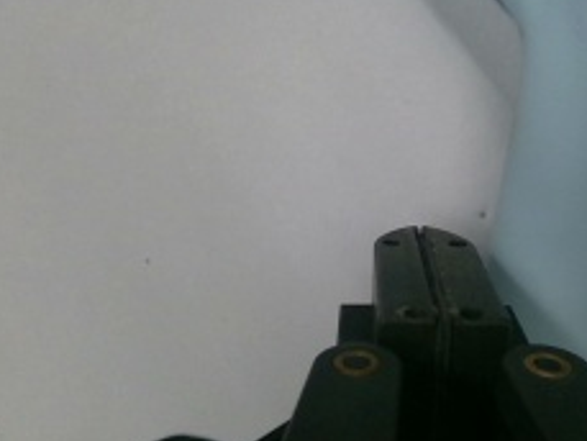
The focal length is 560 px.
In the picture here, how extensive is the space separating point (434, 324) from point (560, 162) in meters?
0.041

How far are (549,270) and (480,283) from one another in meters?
0.015

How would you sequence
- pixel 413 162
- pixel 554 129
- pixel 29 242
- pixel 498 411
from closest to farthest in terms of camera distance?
1. pixel 498 411
2. pixel 554 129
3. pixel 413 162
4. pixel 29 242

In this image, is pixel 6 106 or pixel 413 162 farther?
pixel 6 106

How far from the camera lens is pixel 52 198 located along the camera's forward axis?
14.9cm

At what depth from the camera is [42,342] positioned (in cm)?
14.2

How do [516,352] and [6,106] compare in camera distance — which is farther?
[6,106]

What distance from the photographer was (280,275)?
0.127 meters

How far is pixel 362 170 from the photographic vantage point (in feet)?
0.412

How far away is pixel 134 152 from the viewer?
14.4 centimetres

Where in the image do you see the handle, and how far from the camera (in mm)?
(570, 203), 85 mm

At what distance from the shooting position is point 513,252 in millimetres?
89

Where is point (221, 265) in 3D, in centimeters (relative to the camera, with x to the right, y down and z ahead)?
(-1.6, 1.0, 13.1)

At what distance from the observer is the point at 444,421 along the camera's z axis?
0.237ft

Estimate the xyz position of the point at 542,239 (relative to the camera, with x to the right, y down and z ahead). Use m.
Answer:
(0.040, 0.003, 0.086)

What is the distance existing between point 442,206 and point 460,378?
54 mm

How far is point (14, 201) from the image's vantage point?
15.2 centimetres
